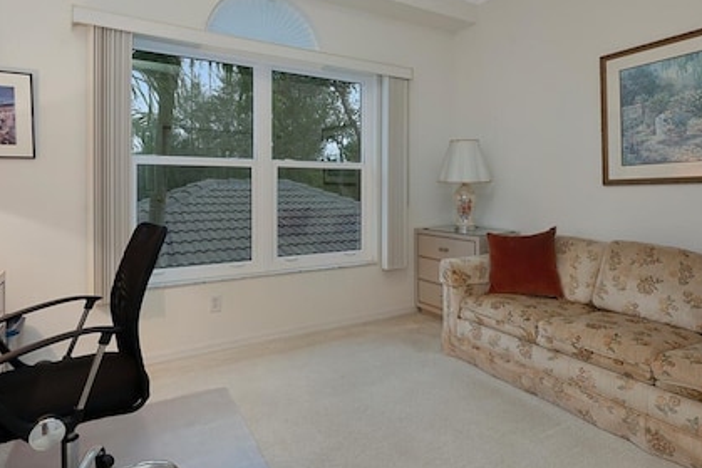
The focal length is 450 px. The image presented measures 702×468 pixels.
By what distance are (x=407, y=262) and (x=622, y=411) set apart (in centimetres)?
229

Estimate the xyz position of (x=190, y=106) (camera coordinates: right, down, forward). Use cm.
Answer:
(-117, -94, 330)

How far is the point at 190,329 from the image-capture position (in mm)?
3303

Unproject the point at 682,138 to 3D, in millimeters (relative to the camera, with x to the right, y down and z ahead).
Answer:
(2070, -600, 2708)

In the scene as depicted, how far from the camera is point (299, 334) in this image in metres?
3.73

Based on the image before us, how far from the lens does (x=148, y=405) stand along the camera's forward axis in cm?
260

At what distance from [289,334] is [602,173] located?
2655 mm

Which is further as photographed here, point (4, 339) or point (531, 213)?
point (531, 213)

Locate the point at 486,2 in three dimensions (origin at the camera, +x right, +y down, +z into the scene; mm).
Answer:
(1236, -2103, 3911)

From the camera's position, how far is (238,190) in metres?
3.54

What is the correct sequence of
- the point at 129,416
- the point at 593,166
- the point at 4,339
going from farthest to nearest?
the point at 593,166, the point at 129,416, the point at 4,339

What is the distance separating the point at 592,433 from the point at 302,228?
2.47m

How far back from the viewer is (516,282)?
3030 mm

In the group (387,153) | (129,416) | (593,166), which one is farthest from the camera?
(387,153)

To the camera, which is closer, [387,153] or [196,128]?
[196,128]

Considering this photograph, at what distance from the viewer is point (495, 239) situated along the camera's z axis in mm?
3209

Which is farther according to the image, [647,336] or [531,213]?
[531,213]

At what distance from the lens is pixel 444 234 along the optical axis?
390 cm

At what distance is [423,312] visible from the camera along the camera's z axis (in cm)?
428

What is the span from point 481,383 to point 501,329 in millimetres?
344

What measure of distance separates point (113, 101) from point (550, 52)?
319 cm

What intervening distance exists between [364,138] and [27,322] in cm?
278

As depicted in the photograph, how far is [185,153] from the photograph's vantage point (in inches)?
131
